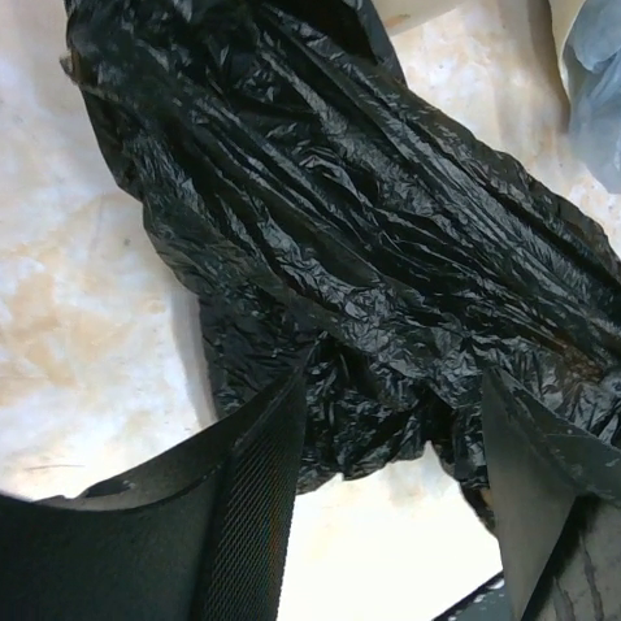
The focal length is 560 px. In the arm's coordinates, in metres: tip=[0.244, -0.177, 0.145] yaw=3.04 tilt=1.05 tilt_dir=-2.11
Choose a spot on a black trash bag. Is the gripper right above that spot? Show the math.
Black trash bag: pixel (370, 244)
Where the gripper would land: (255, 364)
Offset right in the image ≈ 0.018 m
Offset up in the image ≈ 0.043 m
Image right, in the arm's axes = (cos(yaw), sin(yaw)) = (cos(3.04), sin(3.04)) = (-0.995, 0.101)
Image up, in the arm's axes = (-sin(yaw), cos(yaw)) = (-0.101, -0.995)
Move = offset right × image right + offset up × image up = 0.018 × (-0.995, 0.101) + 0.043 × (-0.101, -0.995) = (-0.022, -0.041) m
Goal = tip + move = (0.244, -0.177) + (-0.022, -0.041) = (0.222, -0.218) m
Distance to move = √((-0.022)² + (-0.041)²) = 0.047 m
Lined up (within 0.02 m)? 0.047 ≥ 0.02, so no
